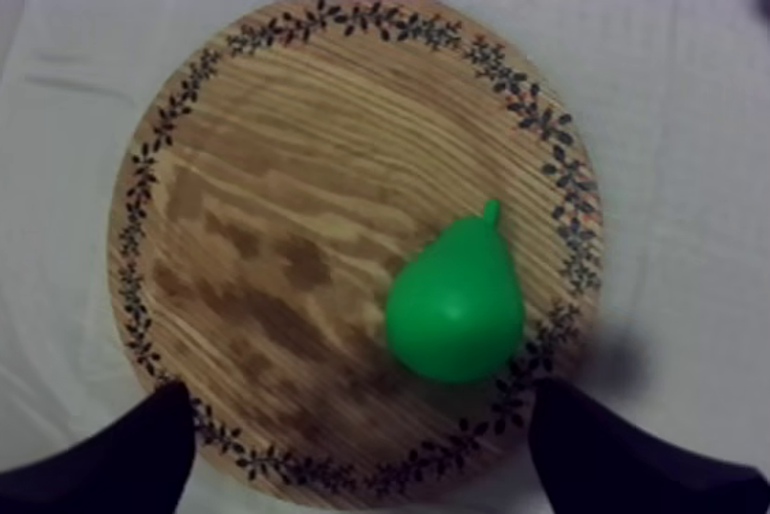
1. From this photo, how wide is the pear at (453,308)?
0.067 meters
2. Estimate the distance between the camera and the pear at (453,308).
0.231 meters
